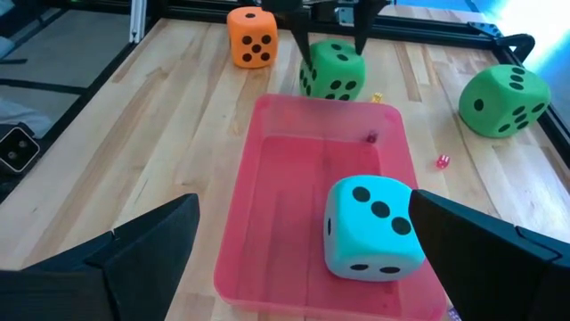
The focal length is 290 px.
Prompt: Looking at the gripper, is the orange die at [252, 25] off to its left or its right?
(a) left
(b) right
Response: a

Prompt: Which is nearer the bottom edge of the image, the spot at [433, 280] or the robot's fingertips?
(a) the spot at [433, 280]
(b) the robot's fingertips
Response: a

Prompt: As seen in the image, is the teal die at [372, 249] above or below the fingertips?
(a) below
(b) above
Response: a

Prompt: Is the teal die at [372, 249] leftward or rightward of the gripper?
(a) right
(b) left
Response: a

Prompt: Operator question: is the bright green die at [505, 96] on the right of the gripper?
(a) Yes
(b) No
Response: a

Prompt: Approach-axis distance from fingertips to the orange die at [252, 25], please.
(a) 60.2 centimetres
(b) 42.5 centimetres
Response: b

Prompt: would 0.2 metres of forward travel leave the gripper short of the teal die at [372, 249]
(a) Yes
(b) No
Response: b

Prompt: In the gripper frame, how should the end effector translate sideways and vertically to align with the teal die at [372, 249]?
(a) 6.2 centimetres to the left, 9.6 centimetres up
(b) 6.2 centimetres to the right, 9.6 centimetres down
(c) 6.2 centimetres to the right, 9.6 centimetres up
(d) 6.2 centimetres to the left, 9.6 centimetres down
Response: b

